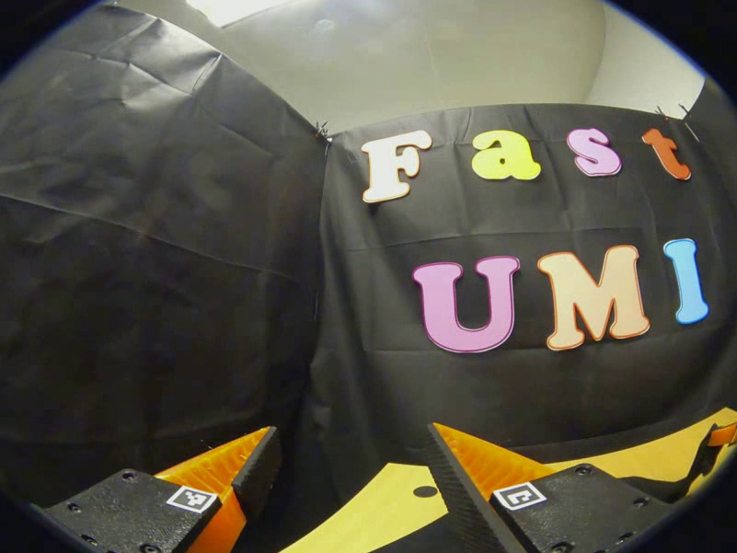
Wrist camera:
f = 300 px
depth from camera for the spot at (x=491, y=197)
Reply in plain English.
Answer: The spot at (x=491, y=197) sits about 0.802 m away.
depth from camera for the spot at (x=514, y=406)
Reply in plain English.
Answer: The spot at (x=514, y=406) sits about 0.657 m away.
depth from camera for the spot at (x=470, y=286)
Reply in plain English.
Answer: The spot at (x=470, y=286) sits about 0.783 m away.
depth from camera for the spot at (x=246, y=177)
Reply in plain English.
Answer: The spot at (x=246, y=177) sits about 0.655 m away.
